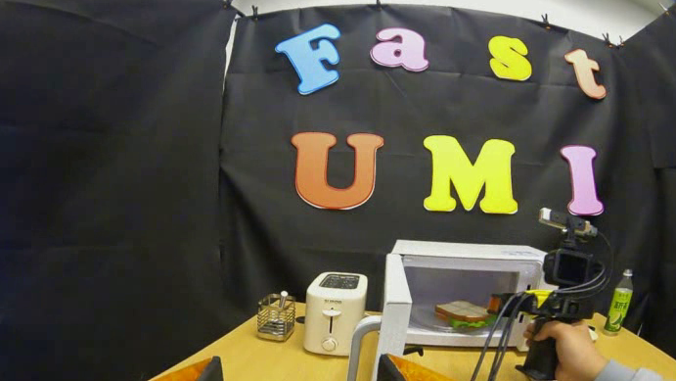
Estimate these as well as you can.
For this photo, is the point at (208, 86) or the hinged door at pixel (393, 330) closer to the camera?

the hinged door at pixel (393, 330)

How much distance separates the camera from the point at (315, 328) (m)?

roughly 0.563 m

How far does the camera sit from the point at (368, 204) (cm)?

roughly 102.6 cm

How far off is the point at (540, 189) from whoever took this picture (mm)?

roughly 942 mm

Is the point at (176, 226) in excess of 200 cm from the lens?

nope

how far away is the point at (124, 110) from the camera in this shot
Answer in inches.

roughly 27.7 in

